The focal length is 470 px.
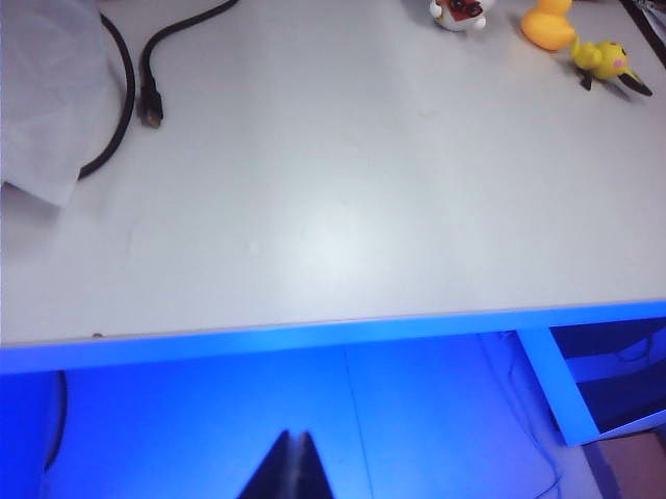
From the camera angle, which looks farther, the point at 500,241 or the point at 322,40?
the point at 322,40

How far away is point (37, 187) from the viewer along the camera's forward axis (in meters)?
0.188

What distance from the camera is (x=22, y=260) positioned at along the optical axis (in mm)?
195

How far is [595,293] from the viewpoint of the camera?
26.7 cm

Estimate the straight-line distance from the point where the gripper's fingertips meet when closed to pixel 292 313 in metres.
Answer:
0.119

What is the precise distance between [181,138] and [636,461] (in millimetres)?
979

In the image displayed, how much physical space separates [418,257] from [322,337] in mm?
70

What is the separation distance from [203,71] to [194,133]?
5.4cm

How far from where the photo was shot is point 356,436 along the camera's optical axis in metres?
0.779

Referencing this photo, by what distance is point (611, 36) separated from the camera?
0.481m

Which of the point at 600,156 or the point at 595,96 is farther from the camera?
the point at 595,96

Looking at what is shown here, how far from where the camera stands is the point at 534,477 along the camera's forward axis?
829mm

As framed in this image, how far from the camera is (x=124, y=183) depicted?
228 mm

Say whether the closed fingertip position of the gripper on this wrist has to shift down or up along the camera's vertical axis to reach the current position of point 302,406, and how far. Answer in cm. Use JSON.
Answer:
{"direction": "down", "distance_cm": 22.0}

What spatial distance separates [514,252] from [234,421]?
0.599m

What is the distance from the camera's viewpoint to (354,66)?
33.1 cm

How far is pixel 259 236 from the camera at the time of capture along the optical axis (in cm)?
23.1

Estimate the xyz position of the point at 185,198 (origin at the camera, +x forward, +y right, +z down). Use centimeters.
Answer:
(23.3, -7.7, -2.6)

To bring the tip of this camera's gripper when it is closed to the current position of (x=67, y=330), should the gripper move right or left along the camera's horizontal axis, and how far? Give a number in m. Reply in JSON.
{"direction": "left", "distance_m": 0.098}

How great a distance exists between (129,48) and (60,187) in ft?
0.416

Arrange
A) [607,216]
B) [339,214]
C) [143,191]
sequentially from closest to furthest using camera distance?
[143,191] < [339,214] < [607,216]

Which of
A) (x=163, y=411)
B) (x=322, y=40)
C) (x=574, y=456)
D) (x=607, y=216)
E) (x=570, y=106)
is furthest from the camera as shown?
(x=574, y=456)

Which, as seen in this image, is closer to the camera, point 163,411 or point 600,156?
point 600,156

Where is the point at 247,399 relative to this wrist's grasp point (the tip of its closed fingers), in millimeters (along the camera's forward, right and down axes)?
(664, -143, 201)

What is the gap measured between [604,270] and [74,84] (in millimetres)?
297

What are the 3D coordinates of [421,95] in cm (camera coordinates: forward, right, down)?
(33.2, 5.6, -10.9)

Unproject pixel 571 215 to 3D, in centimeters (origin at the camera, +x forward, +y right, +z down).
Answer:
(30.1, 14.6, -2.2)
